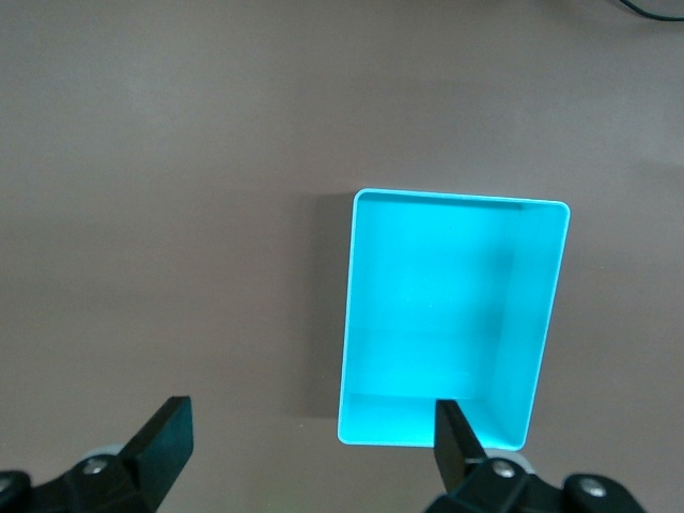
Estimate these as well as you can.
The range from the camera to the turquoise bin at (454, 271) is five hundred seventy-two millimetres.
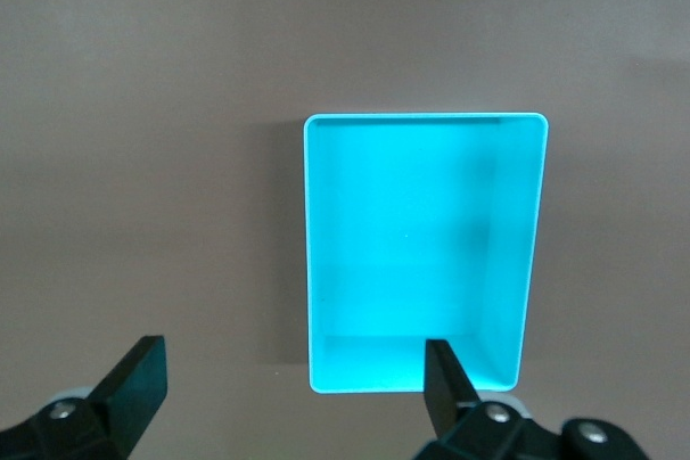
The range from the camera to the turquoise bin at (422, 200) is five hundred fifty-two millimetres.
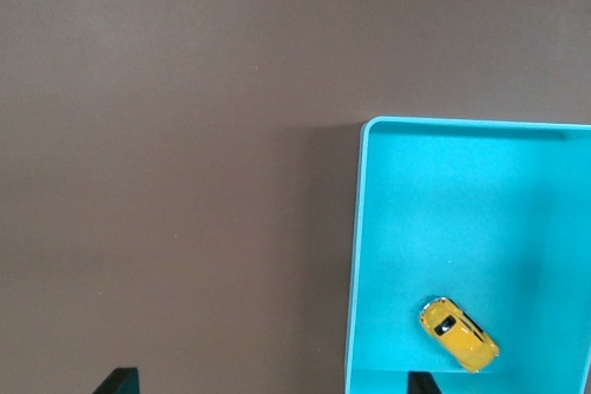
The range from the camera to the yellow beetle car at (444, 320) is five hundred seven millimetres.
